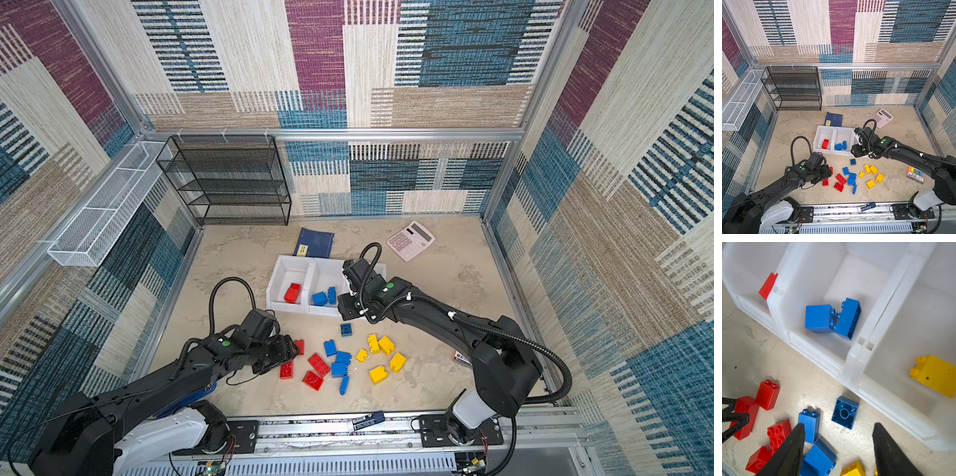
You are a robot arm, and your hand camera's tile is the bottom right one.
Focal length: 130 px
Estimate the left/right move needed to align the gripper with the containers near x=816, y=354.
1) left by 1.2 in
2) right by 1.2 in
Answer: 1
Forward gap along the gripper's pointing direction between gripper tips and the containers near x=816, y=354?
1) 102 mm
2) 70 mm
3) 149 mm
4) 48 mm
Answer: 1
